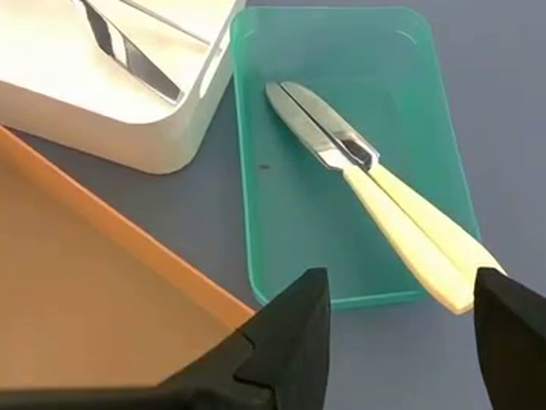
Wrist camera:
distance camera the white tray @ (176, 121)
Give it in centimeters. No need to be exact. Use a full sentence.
Relative to the camera, the white tray @ (176, 121) sits at a depth of 29 cm.
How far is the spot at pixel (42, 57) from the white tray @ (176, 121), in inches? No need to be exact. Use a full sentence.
As the crow flies, the spot at pixel (42, 57) to the white tray @ (176, 121) is 6 in.
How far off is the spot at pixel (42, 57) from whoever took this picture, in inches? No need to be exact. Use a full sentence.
From the lens, the spot at pixel (42, 57) is about 15 in away.
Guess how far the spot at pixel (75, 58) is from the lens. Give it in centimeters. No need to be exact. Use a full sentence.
The camera sees the spot at pixel (75, 58) at a depth of 38 cm.
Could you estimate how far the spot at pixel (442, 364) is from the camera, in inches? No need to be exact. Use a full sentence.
The range from the camera to the spot at pixel (442, 364) is 12 in.
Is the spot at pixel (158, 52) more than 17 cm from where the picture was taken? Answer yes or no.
Yes
